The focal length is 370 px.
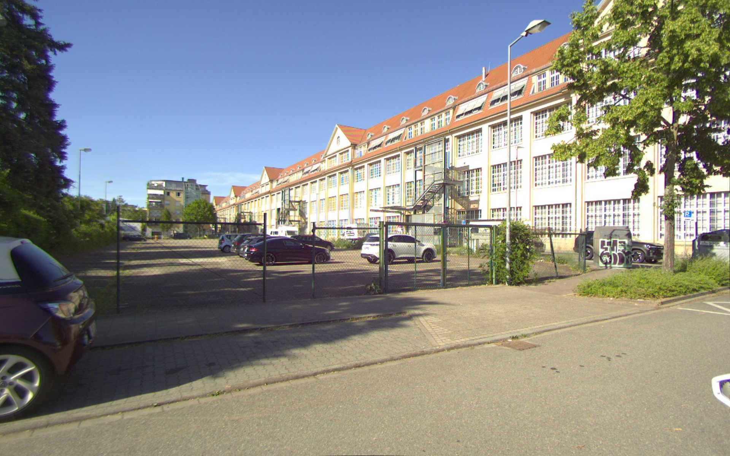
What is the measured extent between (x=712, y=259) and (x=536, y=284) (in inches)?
211

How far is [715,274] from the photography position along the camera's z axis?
35.8 ft

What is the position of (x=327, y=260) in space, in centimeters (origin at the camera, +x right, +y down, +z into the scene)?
(-237, 165, 2184)

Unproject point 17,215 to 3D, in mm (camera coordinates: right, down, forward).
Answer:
(-15558, -644, 16622)

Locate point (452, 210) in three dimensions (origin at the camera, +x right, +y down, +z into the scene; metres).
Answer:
(11.77, -2.68, 52.21)

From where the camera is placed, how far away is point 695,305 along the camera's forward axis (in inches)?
325

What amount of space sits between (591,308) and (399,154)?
57.1 meters

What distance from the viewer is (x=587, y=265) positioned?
15.9 m

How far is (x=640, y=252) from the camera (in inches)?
783

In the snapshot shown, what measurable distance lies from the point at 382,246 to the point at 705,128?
9.85 metres

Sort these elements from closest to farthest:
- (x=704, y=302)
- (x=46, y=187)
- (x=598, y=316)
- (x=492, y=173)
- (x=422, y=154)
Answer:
(x=598, y=316)
(x=704, y=302)
(x=46, y=187)
(x=492, y=173)
(x=422, y=154)

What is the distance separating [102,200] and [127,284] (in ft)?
204

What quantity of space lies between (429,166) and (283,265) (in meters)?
34.6

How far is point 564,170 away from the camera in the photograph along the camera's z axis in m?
39.1

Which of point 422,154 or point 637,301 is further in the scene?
point 422,154

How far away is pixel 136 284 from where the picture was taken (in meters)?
11.9

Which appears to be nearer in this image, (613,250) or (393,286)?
(393,286)

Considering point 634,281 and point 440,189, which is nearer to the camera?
point 634,281

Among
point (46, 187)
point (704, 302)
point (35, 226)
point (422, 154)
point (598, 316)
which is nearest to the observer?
point (598, 316)

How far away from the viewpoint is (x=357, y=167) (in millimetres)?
76794

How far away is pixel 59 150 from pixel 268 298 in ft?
85.6

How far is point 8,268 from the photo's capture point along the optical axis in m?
3.26

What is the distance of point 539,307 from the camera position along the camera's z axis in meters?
7.89
